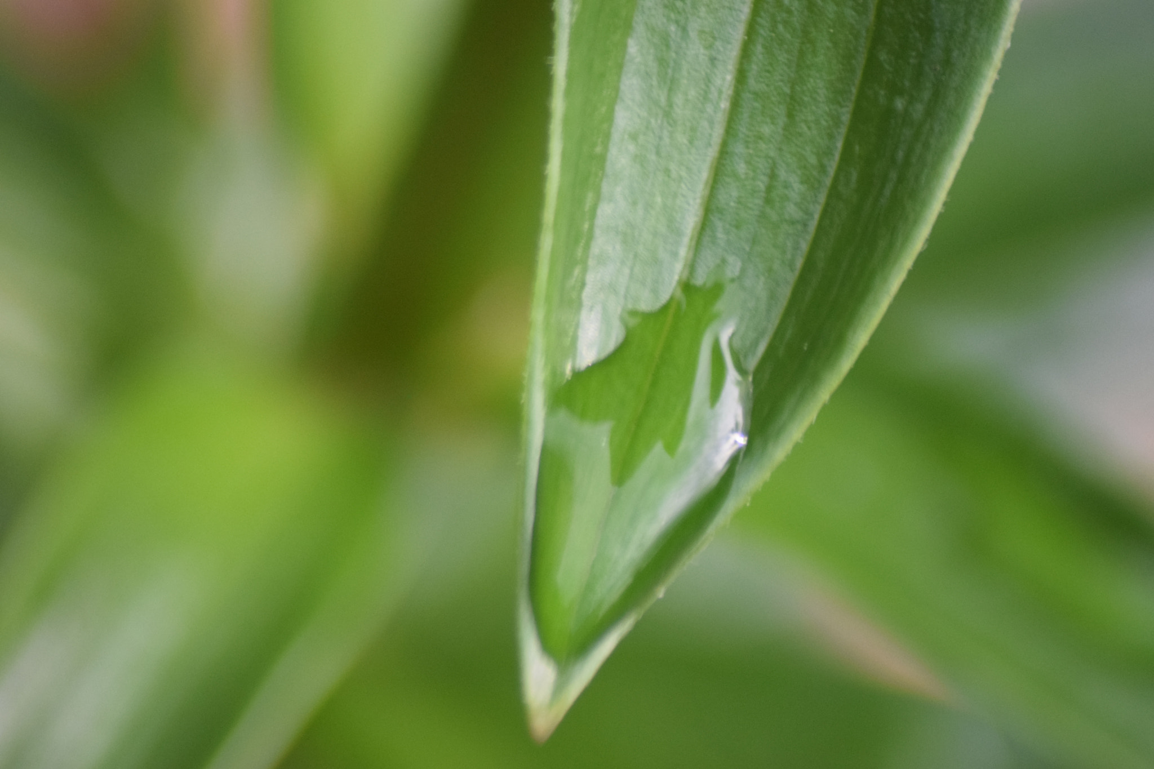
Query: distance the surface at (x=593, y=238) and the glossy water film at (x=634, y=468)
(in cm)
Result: Approx. 0.8 cm
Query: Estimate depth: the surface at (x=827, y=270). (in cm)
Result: Approx. 5.1 cm
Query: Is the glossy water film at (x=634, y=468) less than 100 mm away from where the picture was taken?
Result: Yes
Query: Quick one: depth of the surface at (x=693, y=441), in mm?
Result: Approx. 52 mm
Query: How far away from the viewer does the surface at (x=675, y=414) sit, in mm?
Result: Approx. 52 mm
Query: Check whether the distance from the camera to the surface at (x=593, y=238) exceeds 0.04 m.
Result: Yes
